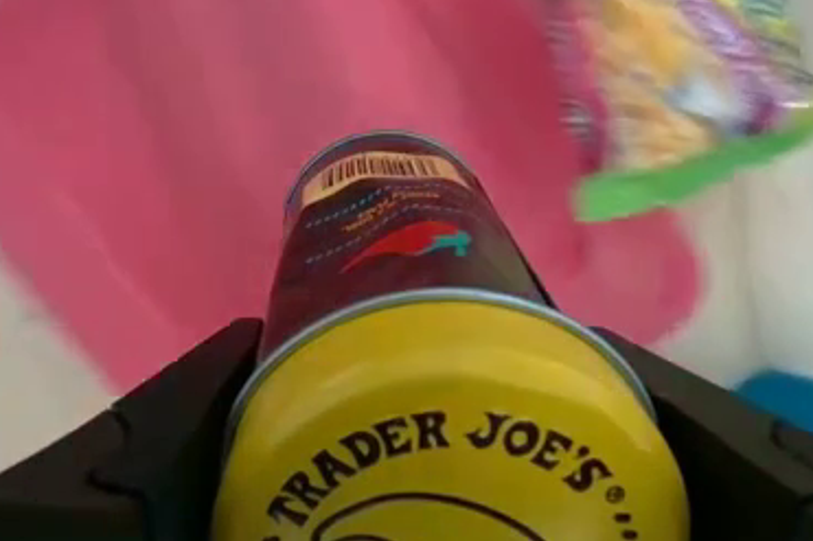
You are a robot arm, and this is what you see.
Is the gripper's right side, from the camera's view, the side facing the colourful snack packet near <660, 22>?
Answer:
Yes.
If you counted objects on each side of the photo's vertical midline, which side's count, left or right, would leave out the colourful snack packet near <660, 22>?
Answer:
Left.
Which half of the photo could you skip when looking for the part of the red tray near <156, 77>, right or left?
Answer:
Right.
